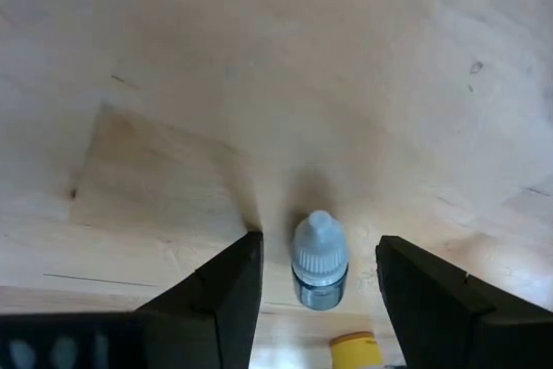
- Tell me the distance between the camera and the thumb-sized food coloring bottle at (318, 269). Answer in cm.
- Maybe 10.3 cm.
- lateral/vertical alignment correction for the thumb-sized food coloring bottle at (318, 269)
Answer in cm.
- Shift it 0.2 cm to the left and 0.3 cm down.
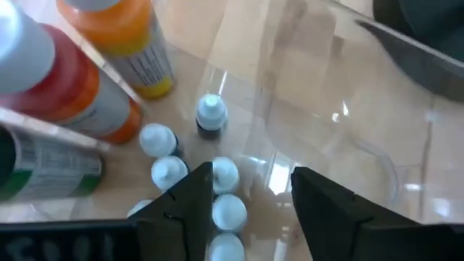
- Tell me the distance between the camera and the food coloring bottles at (210, 115). Answer in cm.
- Maybe 12.2 cm.
- lateral/vertical alignment correction for the food coloring bottles at (210, 115)
Answer in cm.
- Shift it 2.2 cm to the left and 2.2 cm up.
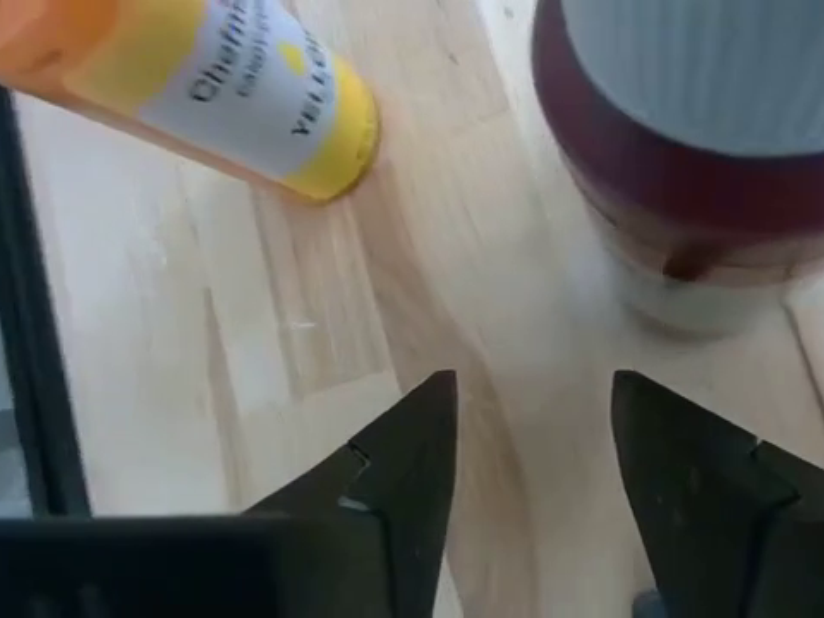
- Tell me the distance between the camera and the yellow bottle at (206, 86). Answer in cm.
- Maybe 8.5 cm.
- lateral/vertical alignment correction for the yellow bottle at (206, 86)
Answer in cm.
- Shift it 5.4 cm to the left and 5.7 cm up.
